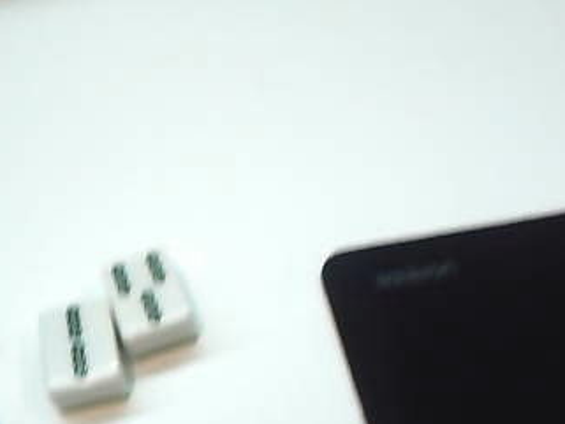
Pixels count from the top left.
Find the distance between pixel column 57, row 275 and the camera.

The camera is separated from pixel column 57, row 275 by 38.1 cm.

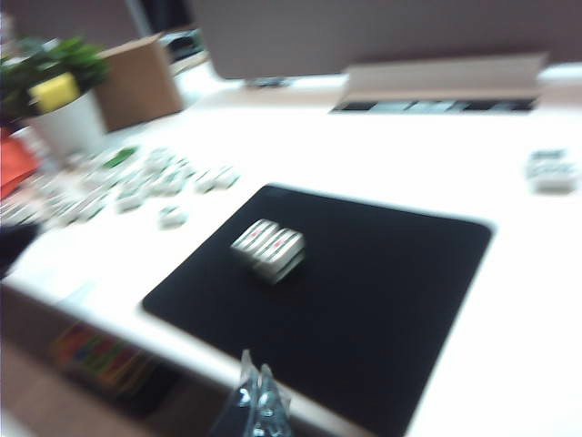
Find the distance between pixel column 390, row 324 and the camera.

The camera is separated from pixel column 390, row 324 by 42.1 cm.

